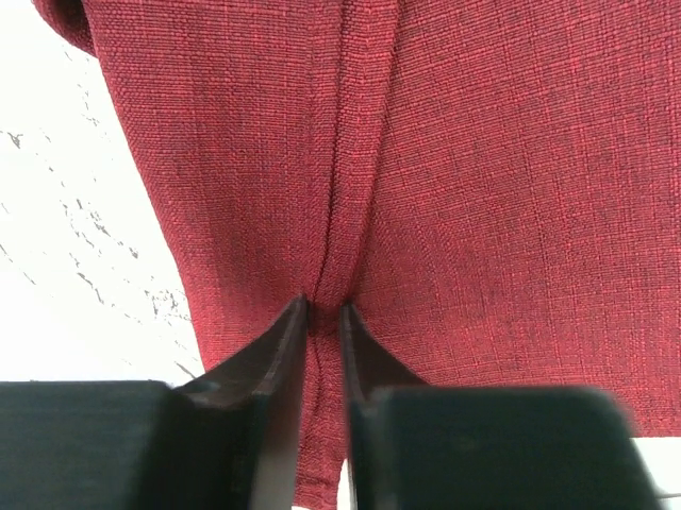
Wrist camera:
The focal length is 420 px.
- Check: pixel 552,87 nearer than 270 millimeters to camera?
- yes
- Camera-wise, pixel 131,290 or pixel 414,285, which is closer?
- Closer: pixel 414,285
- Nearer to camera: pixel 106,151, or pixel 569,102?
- It looks like pixel 569,102 is nearer.
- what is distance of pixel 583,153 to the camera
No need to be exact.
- The depth is 116 millimeters.
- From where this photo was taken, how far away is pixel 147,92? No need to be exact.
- Roughly 123 millimeters.
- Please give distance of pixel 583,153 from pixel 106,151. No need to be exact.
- It comes to 151 millimeters.
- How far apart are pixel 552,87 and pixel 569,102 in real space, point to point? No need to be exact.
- That's roughly 6 millimeters.
